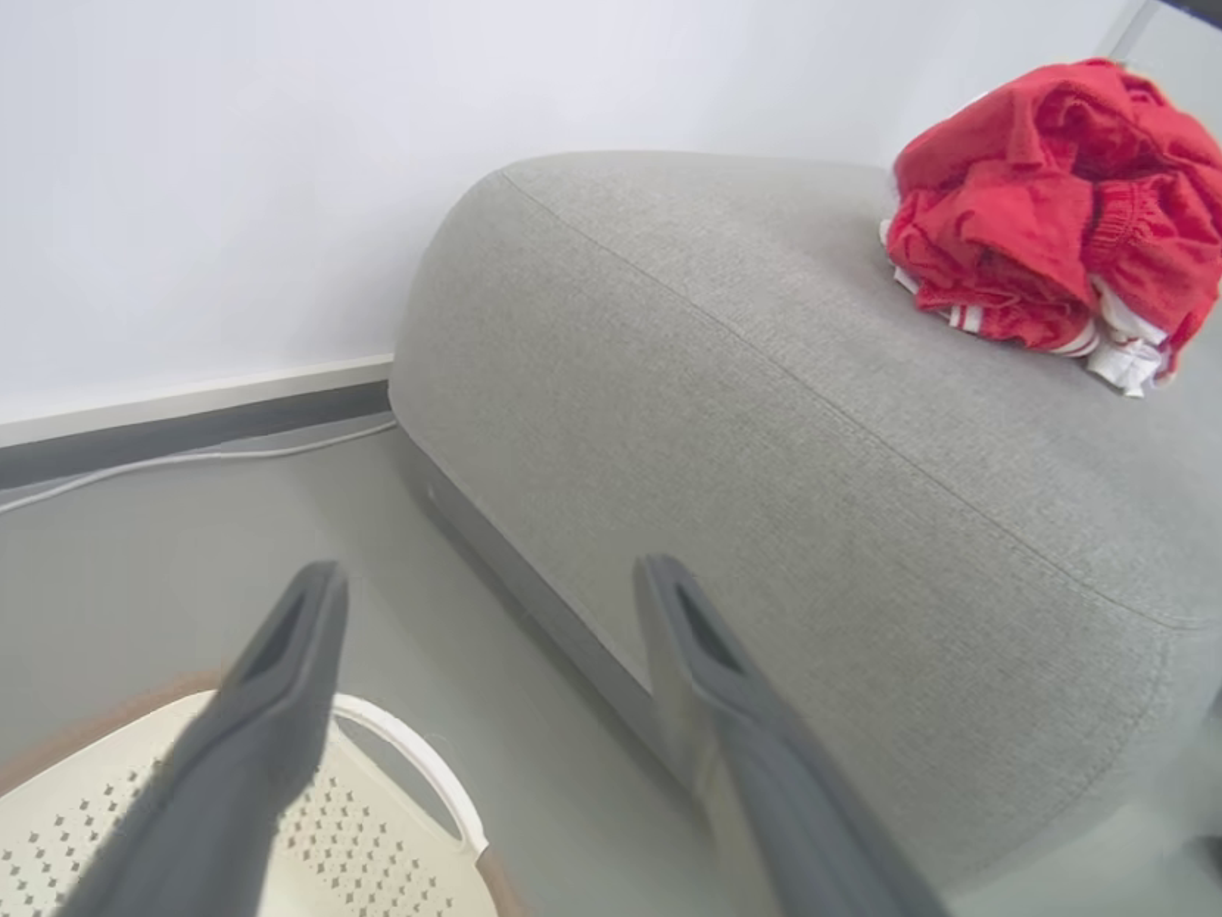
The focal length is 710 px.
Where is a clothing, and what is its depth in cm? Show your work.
Position in the image: (1050, 214)
Opposite edges: (944, 121), (1200, 329)
Apparent size = √((1200 − 944)² + (329 − 121)²) = 330 px
True size ≈ 18.8 cm
Depth = focal length × true size ÷ apparent size = 710 × 18.8 ÷ 330 = 40.4 cm
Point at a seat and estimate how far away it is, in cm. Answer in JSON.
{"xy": [741, 377], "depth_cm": 40.5}
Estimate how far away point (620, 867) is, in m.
0.521
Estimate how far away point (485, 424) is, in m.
0.551
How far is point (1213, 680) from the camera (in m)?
0.336
